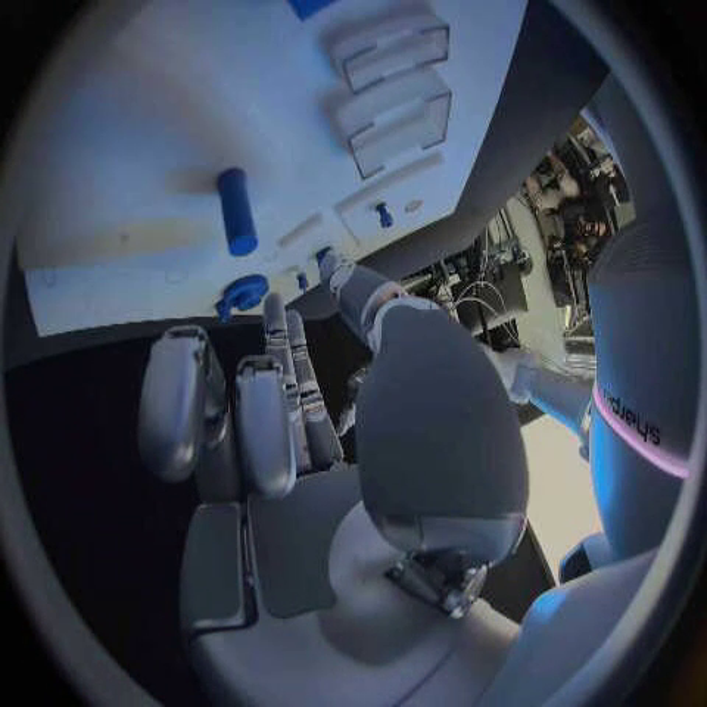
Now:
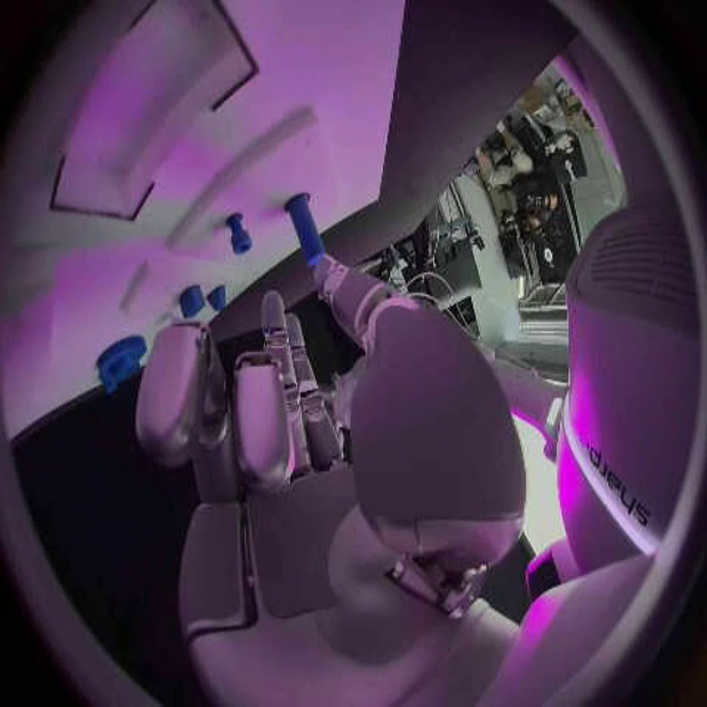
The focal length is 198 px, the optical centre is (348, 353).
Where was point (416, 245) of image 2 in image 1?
[469, 262]
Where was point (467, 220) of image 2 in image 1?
[515, 242]
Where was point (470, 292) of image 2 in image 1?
[516, 314]
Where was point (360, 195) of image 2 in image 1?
[442, 208]
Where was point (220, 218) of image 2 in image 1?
[372, 202]
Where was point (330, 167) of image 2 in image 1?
[434, 186]
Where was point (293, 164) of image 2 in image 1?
[419, 181]
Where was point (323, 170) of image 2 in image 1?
[430, 187]
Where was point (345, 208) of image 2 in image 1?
[430, 216]
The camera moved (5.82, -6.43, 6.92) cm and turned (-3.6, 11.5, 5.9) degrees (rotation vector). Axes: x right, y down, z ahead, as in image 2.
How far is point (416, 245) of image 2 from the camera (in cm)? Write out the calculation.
In image 1: (469, 262)
Lens distortion: too large to triangulate
Estimated depth ≈ 64.0 cm
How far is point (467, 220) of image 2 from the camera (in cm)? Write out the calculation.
In image 1: (515, 242)
Lens distortion: too large to triangulate
Estimated depth ≈ 124.0 cm
